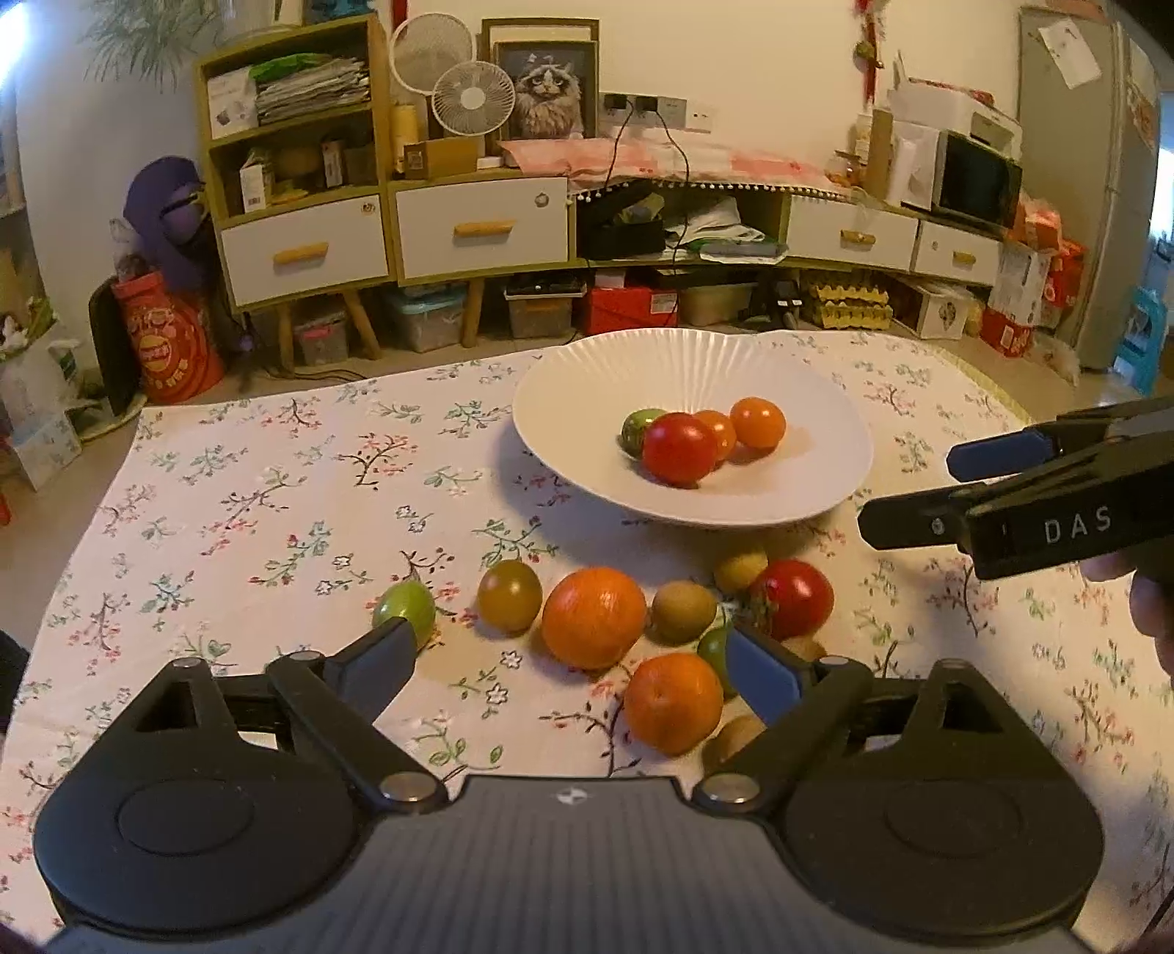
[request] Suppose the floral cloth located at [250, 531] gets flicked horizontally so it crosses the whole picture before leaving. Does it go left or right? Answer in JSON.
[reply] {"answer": "right"}
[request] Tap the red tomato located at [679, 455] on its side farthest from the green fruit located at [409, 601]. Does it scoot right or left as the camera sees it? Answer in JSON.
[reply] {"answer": "left"}
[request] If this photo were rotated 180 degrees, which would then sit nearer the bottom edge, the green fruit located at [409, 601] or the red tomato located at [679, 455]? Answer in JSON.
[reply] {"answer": "the red tomato"}
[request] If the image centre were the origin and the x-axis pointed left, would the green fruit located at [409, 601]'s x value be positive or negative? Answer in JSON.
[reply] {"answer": "positive"}
